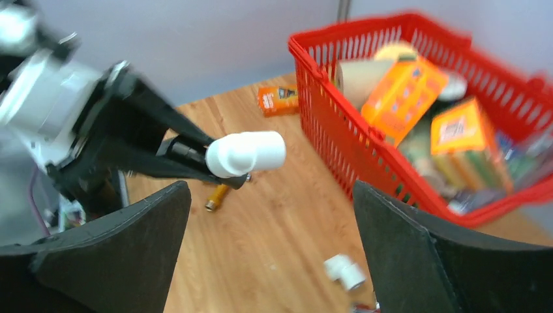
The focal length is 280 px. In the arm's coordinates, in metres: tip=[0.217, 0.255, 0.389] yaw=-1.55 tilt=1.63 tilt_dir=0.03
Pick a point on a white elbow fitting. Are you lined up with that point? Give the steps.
White elbow fitting: pixel (344, 270)
Going straight down, the gripper lands: below the image
Error right in the image ≈ 0.131 m
Error up in the image ≈ 0.084 m
Image right, in the arm's axes = (cos(yaw), sin(yaw)) = (cos(-1.55), sin(-1.55)) = (0.021, -1.000)
Image up, in the arm's axes = (-sin(yaw), cos(yaw)) = (1.000, 0.021)
Move = error right × image right + error up × image up = 0.131 × (0.021, -1.000) + 0.084 × (1.000, 0.021) = (0.087, -0.129) m
New position = tip + move = (0.217, 0.255) + (0.087, -0.129) = (0.304, 0.126) m
Length of the move = √(0.087² + (-0.129)²) = 0.156 m
Lined up (within 0.02 m)? 0.156 ≥ 0.02, so no
